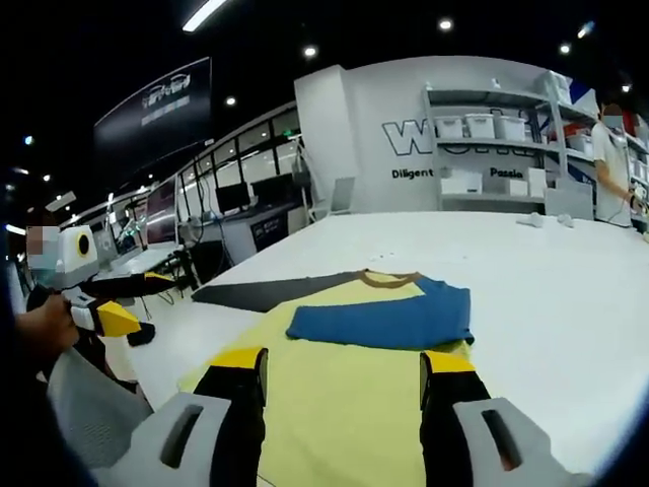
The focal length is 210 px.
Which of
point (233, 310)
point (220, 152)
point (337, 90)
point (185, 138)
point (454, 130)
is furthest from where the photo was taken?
point (220, 152)

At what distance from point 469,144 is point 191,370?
2.659 meters

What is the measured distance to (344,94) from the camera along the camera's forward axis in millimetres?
2104

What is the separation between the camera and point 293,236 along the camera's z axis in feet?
3.051

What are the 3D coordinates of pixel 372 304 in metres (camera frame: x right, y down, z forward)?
(0.062, 0.088, 0.364)

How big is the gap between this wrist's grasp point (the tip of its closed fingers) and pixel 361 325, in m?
0.199

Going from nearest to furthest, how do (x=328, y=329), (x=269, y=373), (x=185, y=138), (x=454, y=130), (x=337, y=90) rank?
(x=269, y=373), (x=328, y=329), (x=185, y=138), (x=454, y=130), (x=337, y=90)

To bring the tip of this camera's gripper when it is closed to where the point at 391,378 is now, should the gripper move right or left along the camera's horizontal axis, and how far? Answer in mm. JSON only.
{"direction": "right", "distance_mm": 53}

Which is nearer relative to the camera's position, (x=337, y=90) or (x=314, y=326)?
(x=314, y=326)

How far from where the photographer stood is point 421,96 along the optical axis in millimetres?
1966

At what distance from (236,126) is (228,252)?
9.633ft

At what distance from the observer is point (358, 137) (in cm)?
246.0

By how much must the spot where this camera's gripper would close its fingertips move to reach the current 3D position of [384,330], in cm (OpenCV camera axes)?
(5.9, 5.6, 16.9)

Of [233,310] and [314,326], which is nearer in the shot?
[314,326]

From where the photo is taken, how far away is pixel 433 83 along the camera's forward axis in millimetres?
1822

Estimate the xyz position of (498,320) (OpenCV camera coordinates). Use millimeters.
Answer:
(252, 103, 254)

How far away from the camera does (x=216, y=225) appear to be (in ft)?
7.644

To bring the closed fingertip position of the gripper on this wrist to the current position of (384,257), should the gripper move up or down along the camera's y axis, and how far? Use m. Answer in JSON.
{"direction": "up", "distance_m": 0.048}

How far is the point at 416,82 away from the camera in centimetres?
190.3

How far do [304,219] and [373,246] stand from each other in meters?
2.256

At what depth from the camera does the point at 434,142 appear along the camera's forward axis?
1.650 metres

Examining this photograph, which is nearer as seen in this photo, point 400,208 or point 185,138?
point 185,138

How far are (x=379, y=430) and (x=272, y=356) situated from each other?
186 mm

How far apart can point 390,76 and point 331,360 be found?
306.6 cm

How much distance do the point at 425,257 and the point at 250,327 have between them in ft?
1.429

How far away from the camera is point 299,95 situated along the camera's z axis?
90.69 inches

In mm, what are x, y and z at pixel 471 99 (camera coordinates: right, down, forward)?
(1472, -1702, 1544)
